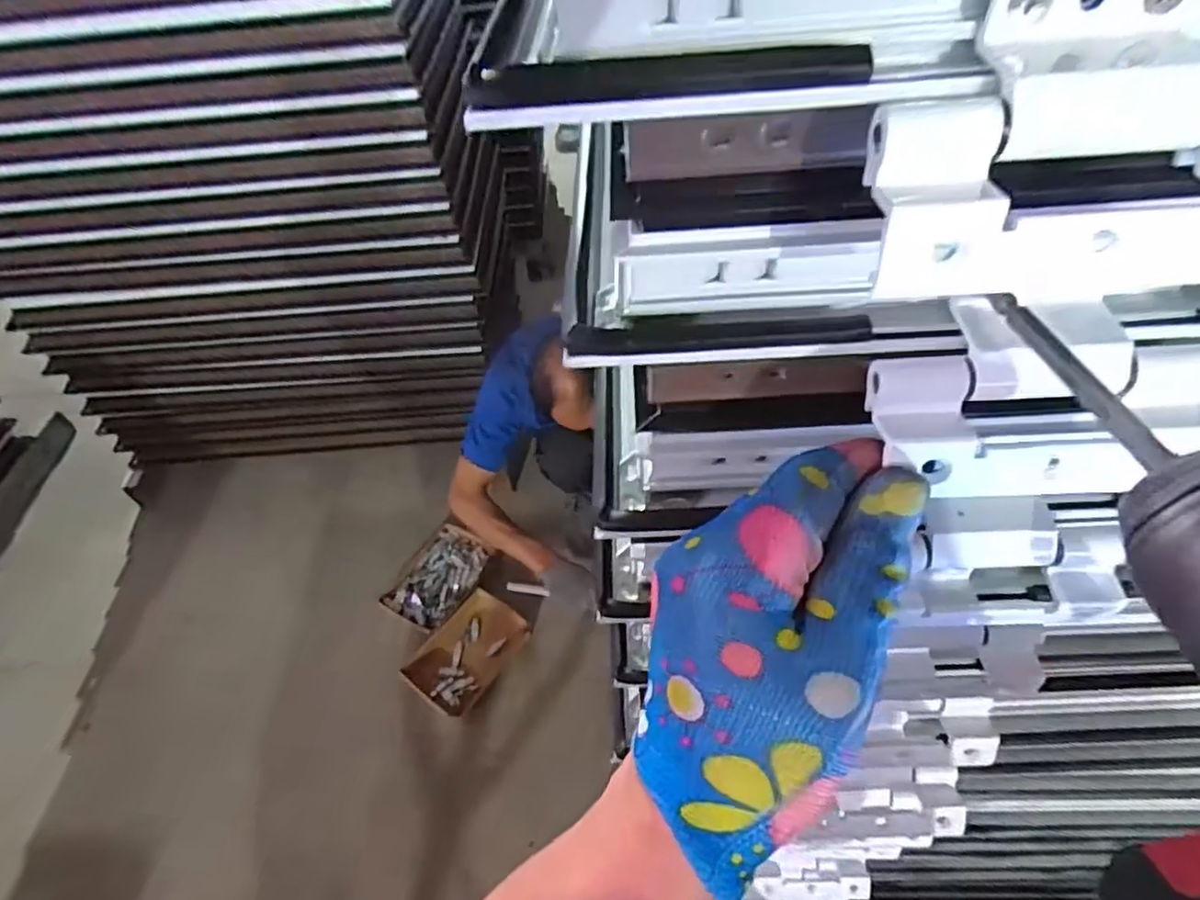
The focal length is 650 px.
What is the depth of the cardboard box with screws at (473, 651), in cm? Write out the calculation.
Opposite edges: (508, 604), (426, 699)
Physical size ≈ 29.3 cm
Apparent size = sqrt((508 - 426)^2 + (699 - 604)^2) = 125 px
Depth = focal length * physical size / apparent size = 650 * 29.3 / 125 = 152.4 cm
